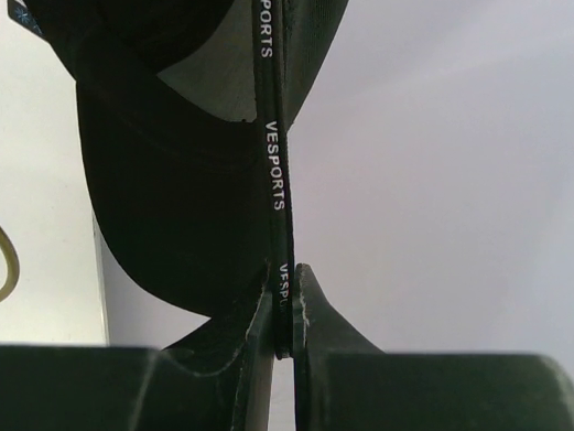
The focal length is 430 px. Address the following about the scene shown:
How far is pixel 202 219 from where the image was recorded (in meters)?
0.199

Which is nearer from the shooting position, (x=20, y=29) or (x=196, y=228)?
(x=196, y=228)

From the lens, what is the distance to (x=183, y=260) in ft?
0.684

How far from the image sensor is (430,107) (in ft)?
1.702

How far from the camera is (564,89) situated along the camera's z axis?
18.49 inches

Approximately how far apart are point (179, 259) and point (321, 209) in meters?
0.350

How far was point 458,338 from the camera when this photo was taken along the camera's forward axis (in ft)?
1.531

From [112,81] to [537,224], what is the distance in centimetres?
44.2

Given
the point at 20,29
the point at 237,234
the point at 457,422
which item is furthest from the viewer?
the point at 20,29

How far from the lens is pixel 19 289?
1.532ft

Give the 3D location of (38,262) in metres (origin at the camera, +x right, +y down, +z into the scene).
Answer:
(-0.283, 0.054, 0.498)

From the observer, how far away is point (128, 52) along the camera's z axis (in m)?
0.197

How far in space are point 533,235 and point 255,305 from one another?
1.476 ft

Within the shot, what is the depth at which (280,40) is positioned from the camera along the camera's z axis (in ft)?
0.342

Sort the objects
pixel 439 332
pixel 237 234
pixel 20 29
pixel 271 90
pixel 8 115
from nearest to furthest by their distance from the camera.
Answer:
1. pixel 271 90
2. pixel 237 234
3. pixel 439 332
4. pixel 8 115
5. pixel 20 29

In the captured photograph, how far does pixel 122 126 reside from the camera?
205 mm

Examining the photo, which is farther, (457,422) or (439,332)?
(439,332)

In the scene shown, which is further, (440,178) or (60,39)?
(440,178)

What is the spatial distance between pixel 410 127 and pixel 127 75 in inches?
15.60

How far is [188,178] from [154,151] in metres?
0.021

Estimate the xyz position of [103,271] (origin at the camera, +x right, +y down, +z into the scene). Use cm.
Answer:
(-25.1, 7.7, 59.4)

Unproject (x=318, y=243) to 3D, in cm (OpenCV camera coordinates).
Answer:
(4.0, 3.5, 53.8)

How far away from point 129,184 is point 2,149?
378mm
